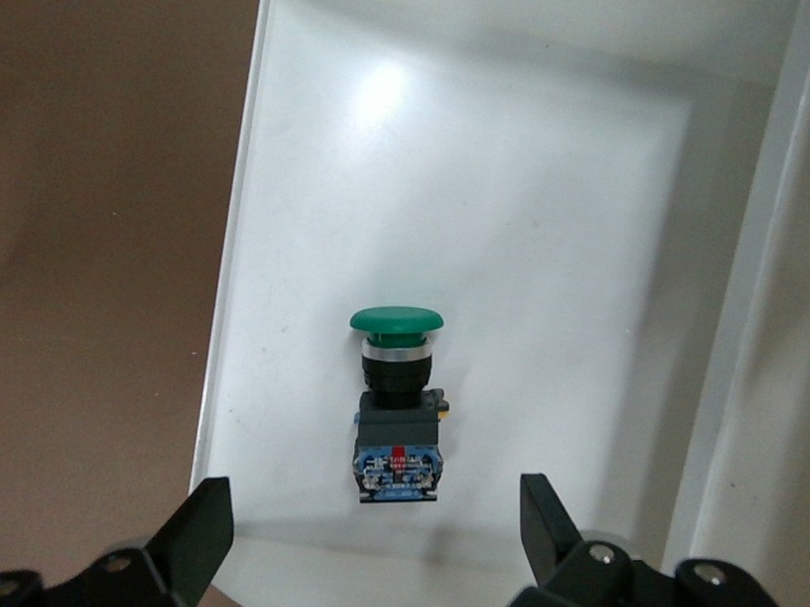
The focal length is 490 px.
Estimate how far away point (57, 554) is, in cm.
30.8
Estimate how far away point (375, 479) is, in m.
0.207
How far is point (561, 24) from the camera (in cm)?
21.7
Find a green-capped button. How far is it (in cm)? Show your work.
Position in the image: (392, 325)
Edge pixels: (352, 326), (441, 326)
Span in pixels = 441 - 352 = 89 px
Real span ≈ 3.6 cm
Depth = focal length × real span / span in pixels = 490 × 3.6 / 89 = 19.8 cm
